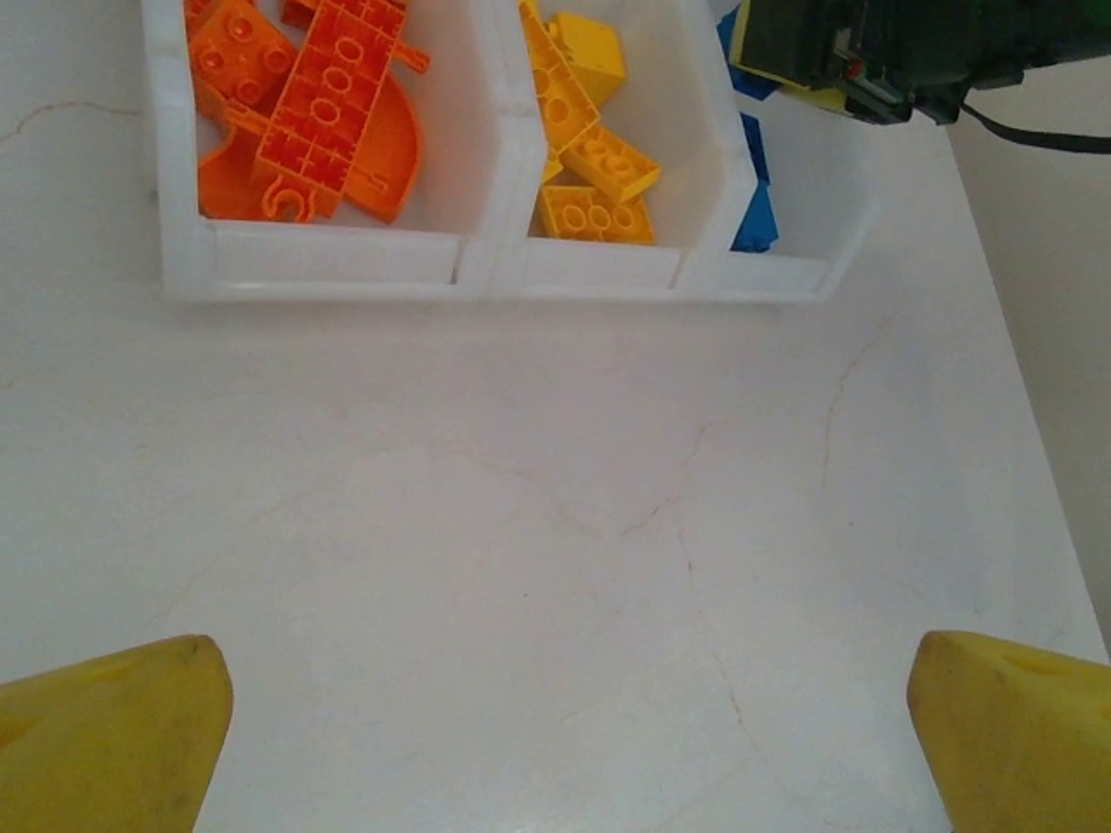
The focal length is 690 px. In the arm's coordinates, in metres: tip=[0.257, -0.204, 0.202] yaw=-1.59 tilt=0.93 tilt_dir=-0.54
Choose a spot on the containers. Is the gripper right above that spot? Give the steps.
Containers: at (348, 261)
Going straight down, the gripper lands at: (280, 654)
Error right in the picture ~ 0.000 m
Error up in the picture ~ 0.136 m
Picture right, in the arm's axes = (cos(yaw), sin(yaw)) = (cos(-1.59), sin(-1.59)) = (-0.019, -1.000)
Picture up, in the arm's axes = (-sin(yaw), cos(yaw)) = (1.000, -0.019)
Move = error right * picture right + error up * picture up = 0.000 * (-0.019, -1.000) + 0.136 * (1.000, -0.019) = (0.136, -0.003) m
Target = tip + move = (0.257, -0.204) + (0.136, -0.003) = (0.393, -0.207) m
Distance to move = sqrt(0.136**2 + (-0.003)**2) = 0.136 m
Lined up (within 0.02 m)? 0.136 >= 0.02, so no
